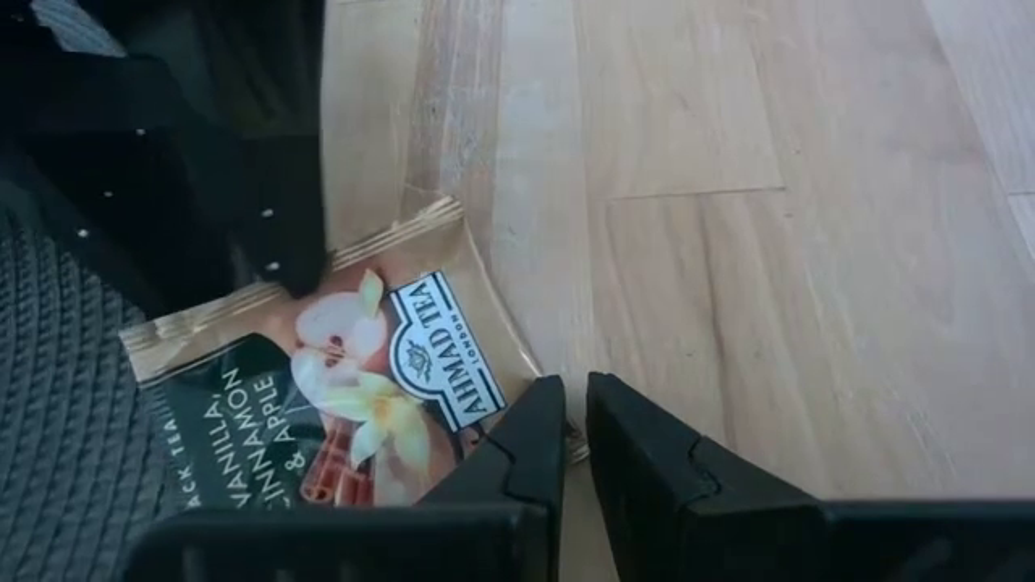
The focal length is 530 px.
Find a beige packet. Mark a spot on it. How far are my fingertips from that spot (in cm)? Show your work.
Where the fingertips would meet: at (570, 388), depth: about 11.0 cm
Beige packet: at (329, 395), depth: about 11.8 cm
Forward = object depth - fingertip depth = 11.8 - 11.0 = 0.8 cm
Right of the fingertips: about -5.4 cm
Down from the fingertips: about 0.3 cm
Straight-line distance = sqrt(forward^2 + right^2 + down^2) = sqrt(0.8^2 + (-5.4)^2 + 0.3^2) = 5.5 cm
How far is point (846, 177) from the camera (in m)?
0.125
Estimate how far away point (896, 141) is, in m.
0.127
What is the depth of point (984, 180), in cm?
12.2
